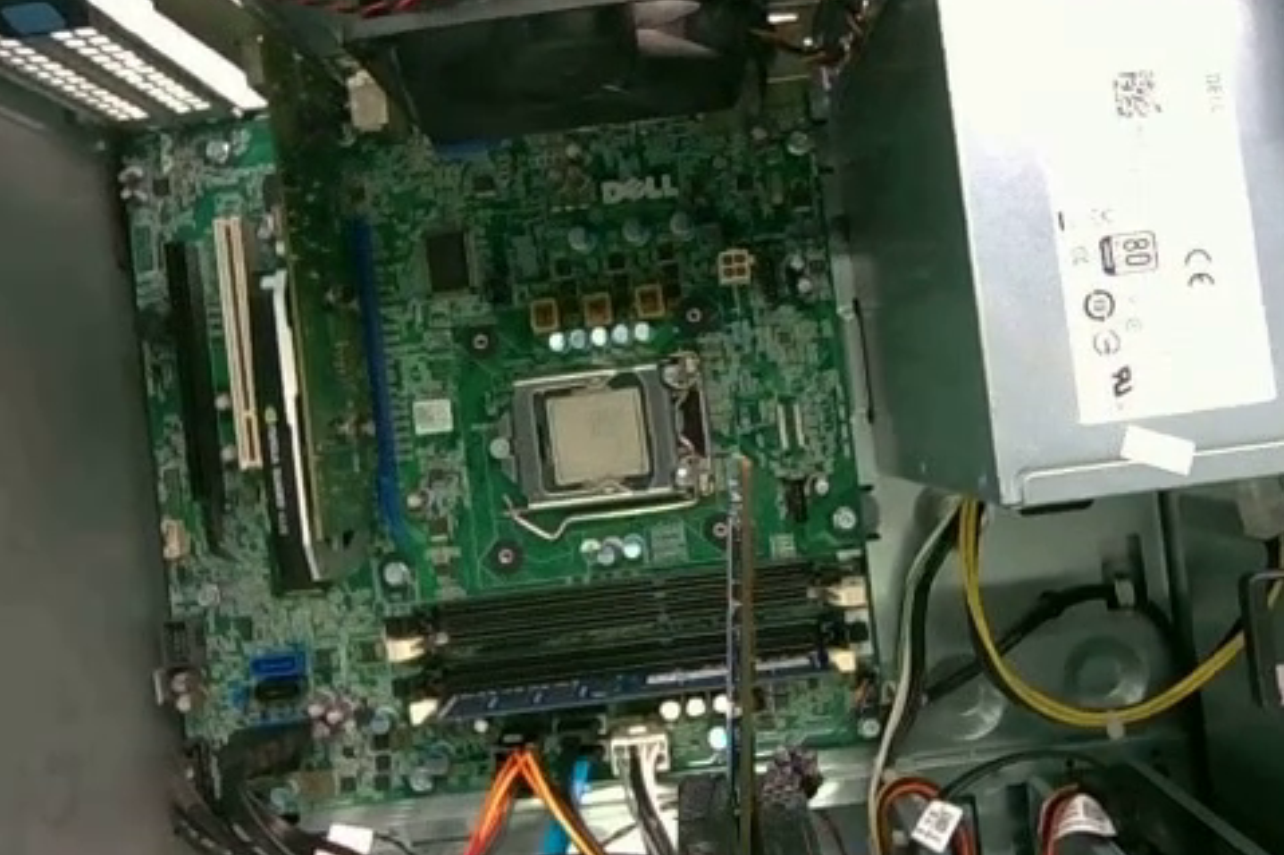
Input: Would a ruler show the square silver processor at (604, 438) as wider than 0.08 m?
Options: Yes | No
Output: No
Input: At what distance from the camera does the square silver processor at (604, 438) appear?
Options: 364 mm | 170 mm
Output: 364 mm
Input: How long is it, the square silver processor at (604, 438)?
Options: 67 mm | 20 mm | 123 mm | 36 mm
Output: 67 mm
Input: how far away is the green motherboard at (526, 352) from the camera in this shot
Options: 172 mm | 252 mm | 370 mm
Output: 370 mm
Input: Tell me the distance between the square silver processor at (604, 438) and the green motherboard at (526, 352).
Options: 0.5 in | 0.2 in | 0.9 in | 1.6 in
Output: 1.6 in
